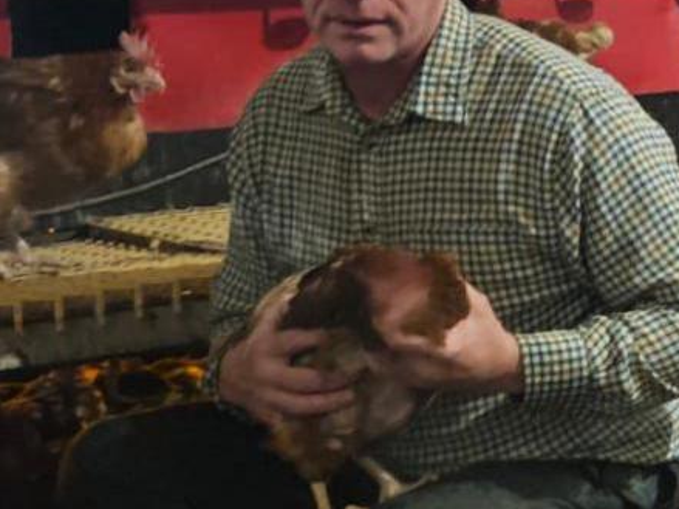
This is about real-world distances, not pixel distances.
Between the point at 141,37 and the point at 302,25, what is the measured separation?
76cm

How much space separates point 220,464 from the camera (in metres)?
2.66

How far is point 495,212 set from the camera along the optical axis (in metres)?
2.39

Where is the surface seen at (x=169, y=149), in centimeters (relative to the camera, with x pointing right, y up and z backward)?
(-43, 27, -407)

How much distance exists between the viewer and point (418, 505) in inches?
93.2

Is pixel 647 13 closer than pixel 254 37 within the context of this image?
No

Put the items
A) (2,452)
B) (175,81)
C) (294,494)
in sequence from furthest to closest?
(175,81) → (2,452) → (294,494)

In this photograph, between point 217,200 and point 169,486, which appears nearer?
point 169,486

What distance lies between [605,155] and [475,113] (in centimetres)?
21

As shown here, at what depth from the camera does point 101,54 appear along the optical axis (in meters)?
3.09

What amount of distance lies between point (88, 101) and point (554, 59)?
3.34ft

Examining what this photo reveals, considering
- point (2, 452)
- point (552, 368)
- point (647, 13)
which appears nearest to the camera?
point (552, 368)

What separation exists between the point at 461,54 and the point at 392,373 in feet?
1.83

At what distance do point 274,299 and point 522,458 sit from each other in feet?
1.62

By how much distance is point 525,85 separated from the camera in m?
2.40

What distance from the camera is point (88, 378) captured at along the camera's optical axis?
147 inches

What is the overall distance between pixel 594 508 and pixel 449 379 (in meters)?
0.47

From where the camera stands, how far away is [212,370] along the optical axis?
102 inches

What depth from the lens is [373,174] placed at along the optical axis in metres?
2.47

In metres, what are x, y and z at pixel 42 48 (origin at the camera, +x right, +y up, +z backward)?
(-0.74, 0.51, -4.06)

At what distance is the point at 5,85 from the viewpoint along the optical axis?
3.03 m

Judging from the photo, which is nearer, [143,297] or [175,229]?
[143,297]

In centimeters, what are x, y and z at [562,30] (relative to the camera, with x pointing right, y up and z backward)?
(61, 62, -432)
